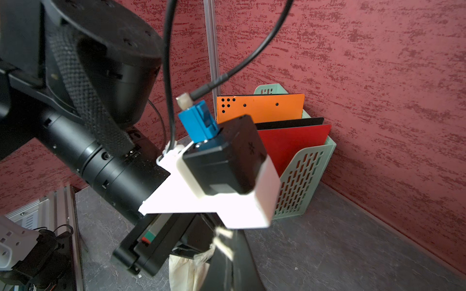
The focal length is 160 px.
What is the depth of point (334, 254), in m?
0.44
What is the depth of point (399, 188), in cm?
44.2
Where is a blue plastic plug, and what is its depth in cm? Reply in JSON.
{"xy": [198, 121], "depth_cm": 7.7}
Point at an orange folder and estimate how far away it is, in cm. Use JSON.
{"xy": [267, 108], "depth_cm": 44.6}
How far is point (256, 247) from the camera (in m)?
0.46
